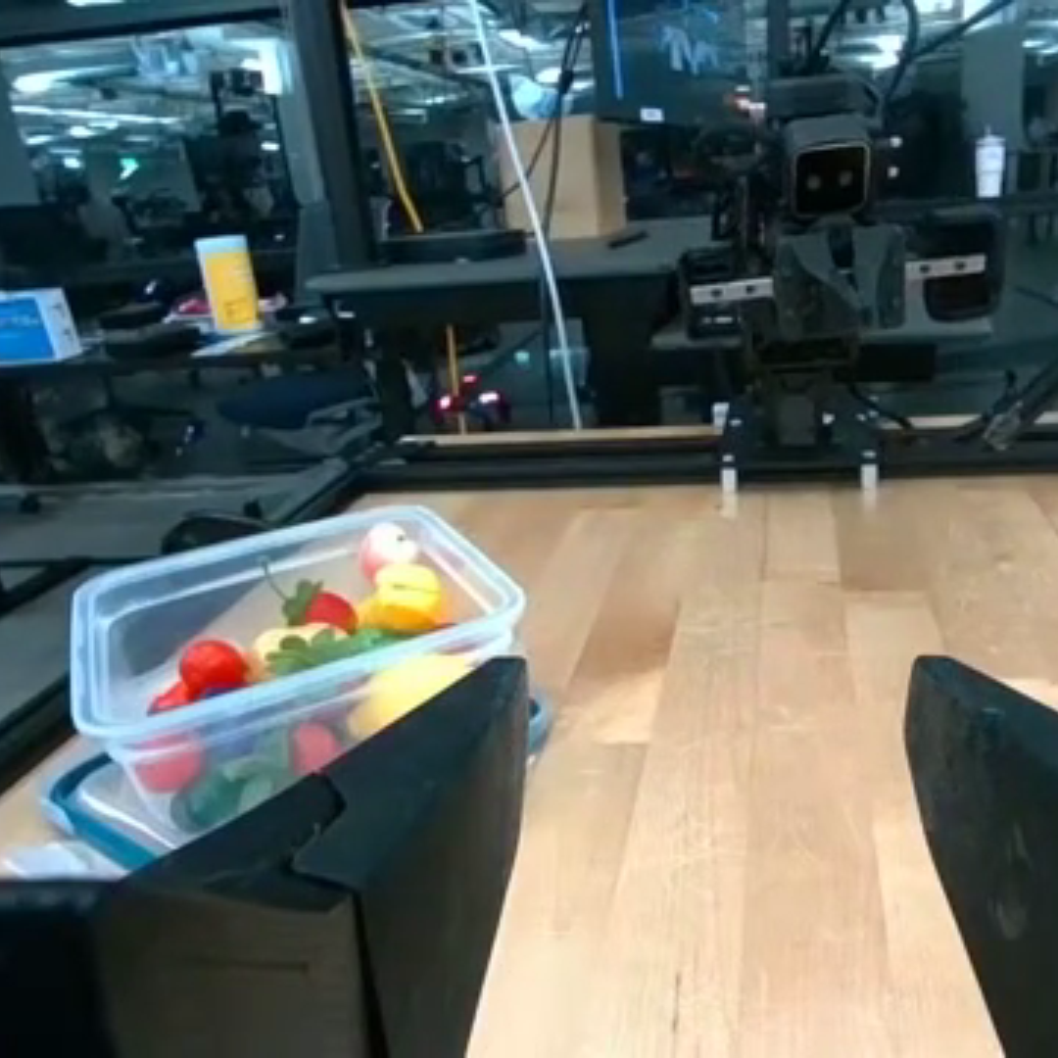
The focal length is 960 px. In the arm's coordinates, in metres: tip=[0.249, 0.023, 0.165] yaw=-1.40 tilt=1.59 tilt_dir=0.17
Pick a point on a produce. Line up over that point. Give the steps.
Produce: at (398, 680)
Going straight down, the gripper lands: below the picture
Gap right in the picture ≈ -0.109 m
Gap up in the picture ≈ 0.223 m
Picture right, in the arm's axes = (cos(yaw), sin(yaw)) = (cos(-1.40), sin(-1.40)) = (0.170, -0.985)
Picture up, in the arm's axes = (-sin(yaw), cos(yaw)) = (0.985, 0.170)
Move = gap right * picture right + gap up * picture up = -0.109 * (0.170, -0.985) + 0.223 * (0.985, 0.170) = (0.201, 0.145) m
Goal = tip + move = (0.249, 0.023) + (0.201, 0.145) = (0.450, 0.168) m
Length of the move = sqrt(0.201^2 + 0.145^2) = 0.248 m
Lined up before moving (within 0.02 m)? 0.248 >= 0.02, so no
